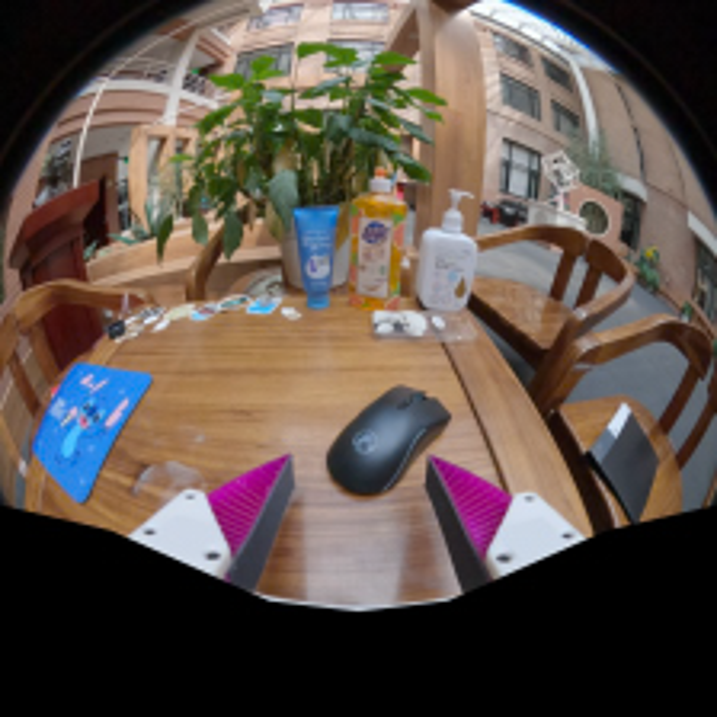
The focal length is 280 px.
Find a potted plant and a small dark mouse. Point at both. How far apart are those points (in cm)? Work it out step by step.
Potted plant: at (267, 152), depth: about 61.3 cm
Small dark mouse: at (379, 443), depth: about 20.4 cm
Gap across the image: about 71.8 cm
Depth gap = 61.3 - 20.4 = 40.9 cm
Total distance = sqrt(gap across the image^2 + depth gap^2) = sqrt(71.8^2 + 40.9^2) = 82.6 cm
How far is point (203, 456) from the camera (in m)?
0.21
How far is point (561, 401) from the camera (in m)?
0.51
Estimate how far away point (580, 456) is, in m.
0.40
